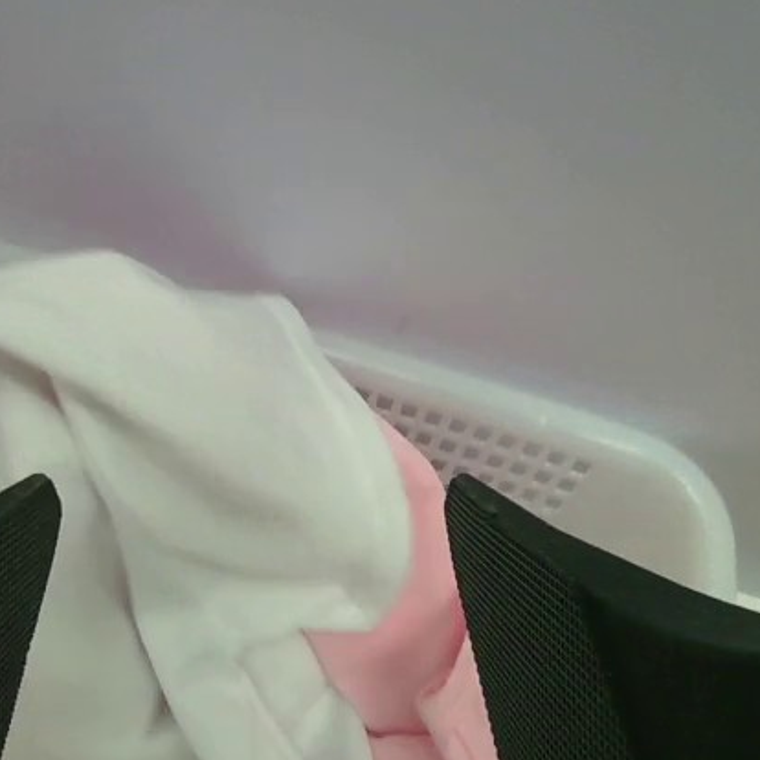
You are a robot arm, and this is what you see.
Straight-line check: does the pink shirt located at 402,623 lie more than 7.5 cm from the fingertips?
Yep
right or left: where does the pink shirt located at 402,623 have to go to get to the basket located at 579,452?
Right
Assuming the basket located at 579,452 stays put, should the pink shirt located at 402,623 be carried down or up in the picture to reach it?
Up
